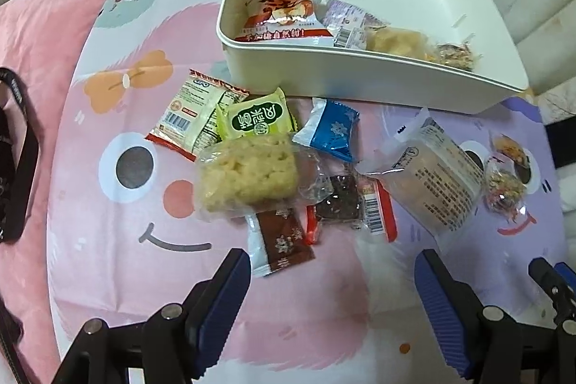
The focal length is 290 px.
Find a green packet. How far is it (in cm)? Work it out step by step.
Pixel: (263, 115)
Opposite edges: (217, 128), (288, 109)
Apparent size = √((288 − 217)² + (128 − 109)²) = 73 px
Real size ≈ 6.4 cm
Depth = focal length × real size / apparent size = 290 × 6.4 / 73 = 25.4 cm
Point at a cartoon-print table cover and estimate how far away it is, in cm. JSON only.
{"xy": [331, 351], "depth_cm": 23.1}
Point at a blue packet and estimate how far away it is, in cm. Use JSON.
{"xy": [326, 130], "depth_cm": 24.2}
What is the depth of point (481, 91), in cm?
26.2
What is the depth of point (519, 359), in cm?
5.3
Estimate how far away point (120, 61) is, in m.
0.248
